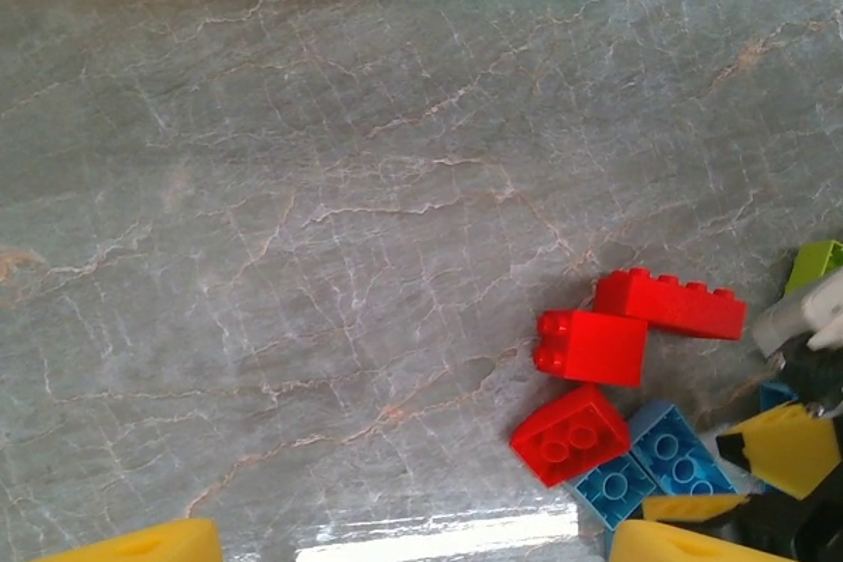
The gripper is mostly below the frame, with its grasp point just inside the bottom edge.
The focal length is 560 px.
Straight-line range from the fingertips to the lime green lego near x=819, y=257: 12 in.
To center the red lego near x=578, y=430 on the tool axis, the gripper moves 3 in right and 3 in down.
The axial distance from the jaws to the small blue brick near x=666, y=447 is 6 in.
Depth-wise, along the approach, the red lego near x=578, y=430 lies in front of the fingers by 6 in.
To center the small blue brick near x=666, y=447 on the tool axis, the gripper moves 5 in right and 4 in down.
